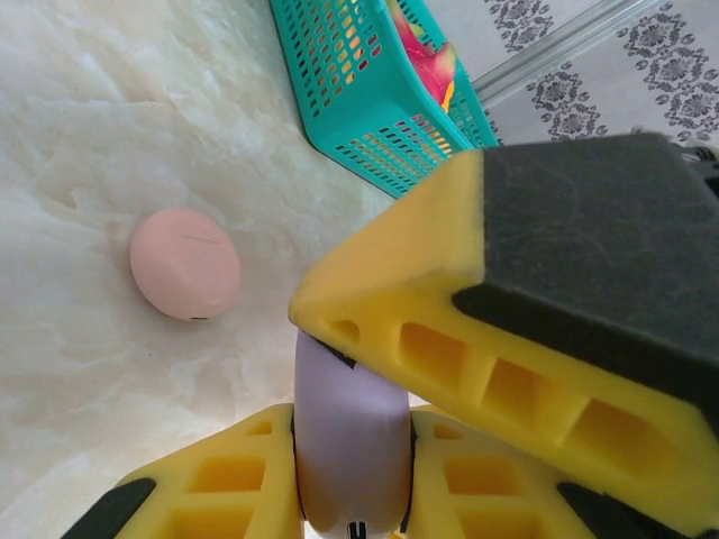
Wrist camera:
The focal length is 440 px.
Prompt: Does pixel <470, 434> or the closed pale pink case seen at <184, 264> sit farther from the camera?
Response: the closed pale pink case seen at <184, 264>

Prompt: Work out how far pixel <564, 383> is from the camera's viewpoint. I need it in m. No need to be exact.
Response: 0.05 m

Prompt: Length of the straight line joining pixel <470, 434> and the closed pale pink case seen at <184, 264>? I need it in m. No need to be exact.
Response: 0.14 m

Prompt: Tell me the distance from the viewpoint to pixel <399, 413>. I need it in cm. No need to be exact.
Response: 7 cm

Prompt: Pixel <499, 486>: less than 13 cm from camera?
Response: yep

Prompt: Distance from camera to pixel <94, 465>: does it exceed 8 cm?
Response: yep

